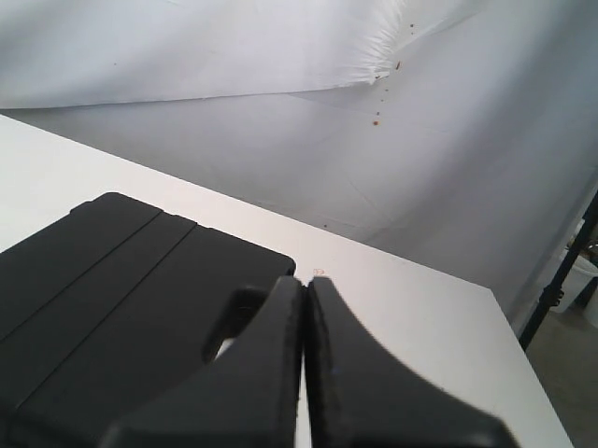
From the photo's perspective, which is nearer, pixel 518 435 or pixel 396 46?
pixel 518 435

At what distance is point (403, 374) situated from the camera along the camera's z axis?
0.236ft

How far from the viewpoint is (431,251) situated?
40.69 inches

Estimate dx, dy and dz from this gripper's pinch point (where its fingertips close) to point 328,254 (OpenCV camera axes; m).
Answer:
(0.042, 0.035, 0.534)

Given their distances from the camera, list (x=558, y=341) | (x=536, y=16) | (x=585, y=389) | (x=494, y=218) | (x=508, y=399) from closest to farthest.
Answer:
(x=508, y=399), (x=536, y=16), (x=494, y=218), (x=585, y=389), (x=558, y=341)

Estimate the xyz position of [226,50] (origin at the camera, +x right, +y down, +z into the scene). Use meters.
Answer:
(-0.138, -0.300, 0.893)

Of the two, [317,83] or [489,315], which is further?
[317,83]

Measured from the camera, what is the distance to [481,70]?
884 mm

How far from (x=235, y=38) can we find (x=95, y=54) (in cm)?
28.2

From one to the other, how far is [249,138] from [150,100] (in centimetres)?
21.3

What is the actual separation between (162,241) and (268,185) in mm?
586

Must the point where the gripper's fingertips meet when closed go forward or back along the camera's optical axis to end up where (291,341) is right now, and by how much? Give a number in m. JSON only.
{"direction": "back", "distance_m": 0.035}

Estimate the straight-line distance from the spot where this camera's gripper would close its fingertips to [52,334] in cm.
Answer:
23.3

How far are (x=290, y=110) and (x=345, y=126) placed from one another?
0.383 feet

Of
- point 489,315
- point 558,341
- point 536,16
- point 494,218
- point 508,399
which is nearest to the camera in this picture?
point 508,399

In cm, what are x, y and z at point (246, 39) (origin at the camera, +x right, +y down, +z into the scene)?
(-9.9, -31.7, 88.2)

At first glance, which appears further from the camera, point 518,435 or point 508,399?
point 508,399

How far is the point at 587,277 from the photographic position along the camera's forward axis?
88.65 inches

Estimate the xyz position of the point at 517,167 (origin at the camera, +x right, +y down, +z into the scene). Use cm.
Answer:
(44.6, -7.8, 94.4)

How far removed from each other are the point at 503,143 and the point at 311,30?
440 millimetres

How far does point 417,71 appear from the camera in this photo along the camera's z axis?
89.3 cm

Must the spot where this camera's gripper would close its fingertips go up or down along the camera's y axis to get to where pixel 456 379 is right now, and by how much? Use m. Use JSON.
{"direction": "down", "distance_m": 0.150}

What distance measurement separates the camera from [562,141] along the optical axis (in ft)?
3.006

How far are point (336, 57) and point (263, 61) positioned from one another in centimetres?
14.3

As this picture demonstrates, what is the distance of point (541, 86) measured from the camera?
884mm

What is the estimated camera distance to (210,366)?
7.4cm

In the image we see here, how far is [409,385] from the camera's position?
68 millimetres
